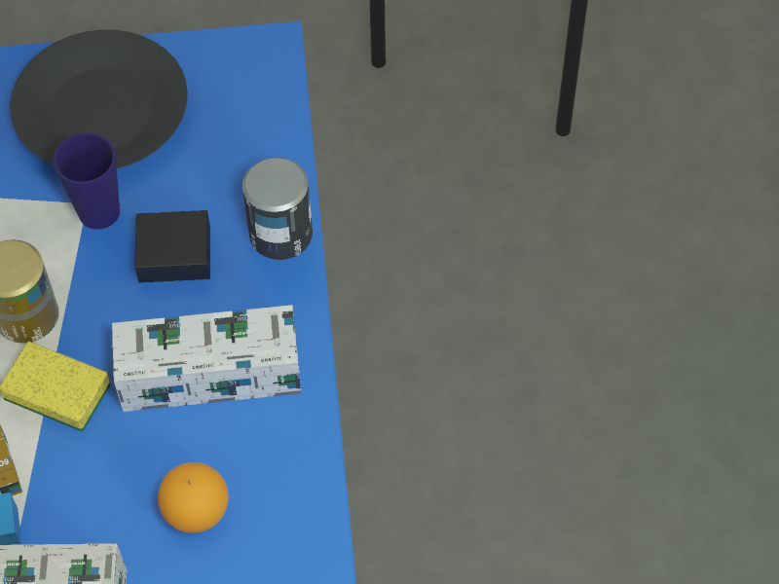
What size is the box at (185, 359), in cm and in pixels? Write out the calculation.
Actual size ≈ 19.7 cm
Endpoints: (113, 367), (296, 349)
Size in pixels = √((296 − 113)² + (367 − 349)²) = 184 px
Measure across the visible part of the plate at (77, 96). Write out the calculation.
Actual size ≈ 21.4 cm
Endpoints: (12, 94), (186, 102)
Size in pixels = √((186 − 12)² + (102 − 94)²) = 174 px
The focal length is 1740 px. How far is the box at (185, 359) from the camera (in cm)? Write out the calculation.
Depth = focal length × actual size ÷ size in pixels = 1740 × 19.7 ÷ 184 = 186.3 cm
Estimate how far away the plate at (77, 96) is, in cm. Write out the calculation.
Depth = focal length × actual size ÷ size in pixels = 1740 × 21.4 ÷ 174 = 214.0 cm
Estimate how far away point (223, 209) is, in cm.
206.5
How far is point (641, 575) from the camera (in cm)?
279.0
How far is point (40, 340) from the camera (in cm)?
197.6
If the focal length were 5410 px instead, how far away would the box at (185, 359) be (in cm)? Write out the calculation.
Depth = focal length × actual size ÷ size in pixels = 5410 × 19.7 ÷ 184 = 579.2 cm
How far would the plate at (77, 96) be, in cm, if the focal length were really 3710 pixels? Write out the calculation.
Depth = focal length × actual size ÷ size in pixels = 3710 × 21.4 ÷ 174 = 456.3 cm
